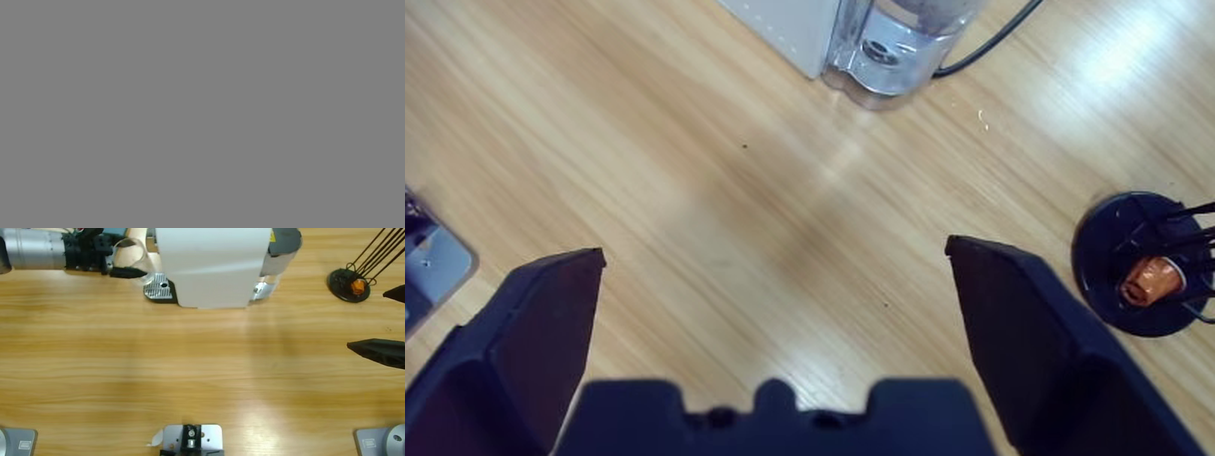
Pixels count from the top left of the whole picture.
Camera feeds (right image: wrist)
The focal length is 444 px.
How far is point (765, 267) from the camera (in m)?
0.329
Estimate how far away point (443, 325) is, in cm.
31.5
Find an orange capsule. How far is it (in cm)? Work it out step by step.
Location: (1149, 274)
Endpoints: (1140, 260), (1159, 302)
Size in pixels = √((1159 - 1140)² + (302 - 260)²) = 46 px
Physical size ≈ 3.0 cm
Depth = focal length · physical size / size in pixels = 444 · 3.0 / 46 = 29.0 cm
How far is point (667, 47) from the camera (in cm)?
34.7
